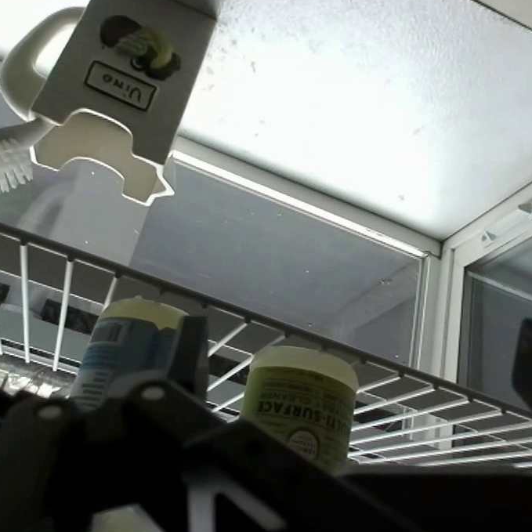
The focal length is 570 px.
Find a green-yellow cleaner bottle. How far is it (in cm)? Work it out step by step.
Location: (301, 396)
Edges: (244, 396), (352, 415)
Apparent span = √((352 - 244)² + (415 - 396)²) = 110 px
True span ≈ 6.4 cm
Distance = focal length × true span / apparent span = 570 × 6.4 / 110 = 33.2 cm
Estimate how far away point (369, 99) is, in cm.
60.2
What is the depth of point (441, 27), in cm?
50.9
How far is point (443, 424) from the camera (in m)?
0.416
